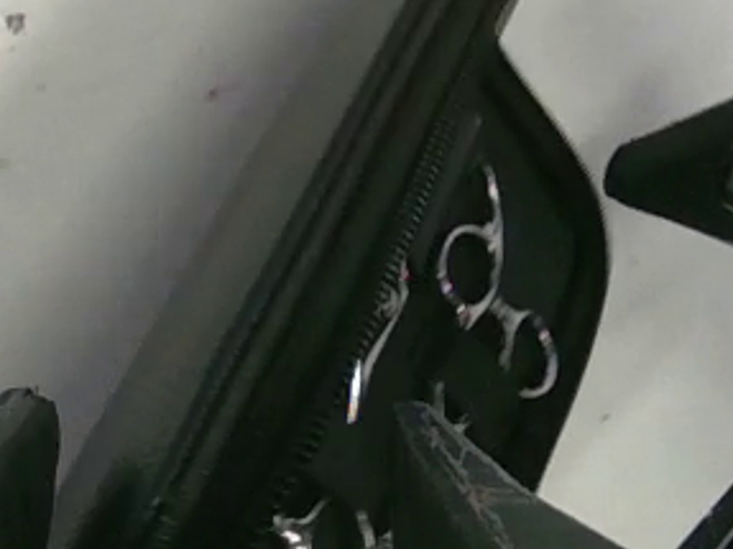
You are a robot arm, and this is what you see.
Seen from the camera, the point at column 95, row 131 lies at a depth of 240 millimetres.
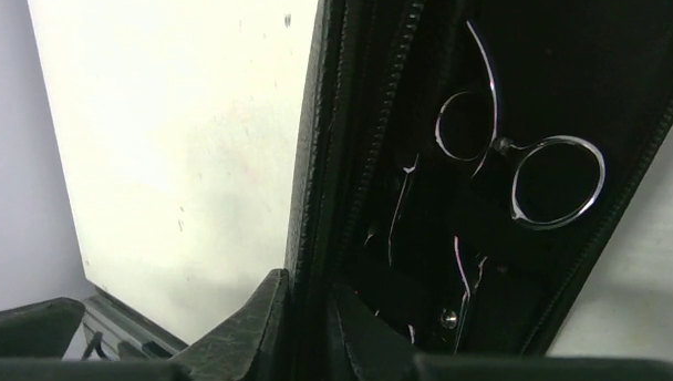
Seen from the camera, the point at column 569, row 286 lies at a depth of 144 millimetres.
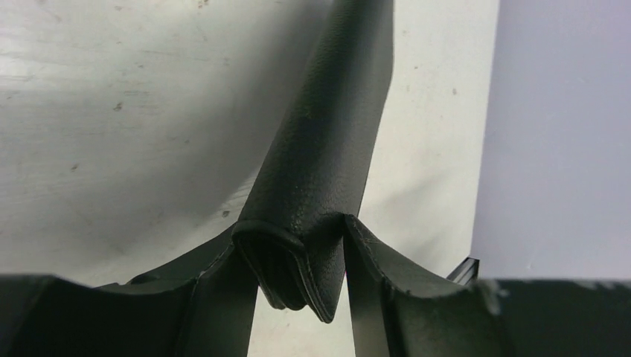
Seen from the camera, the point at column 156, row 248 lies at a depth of 177 millimetres.
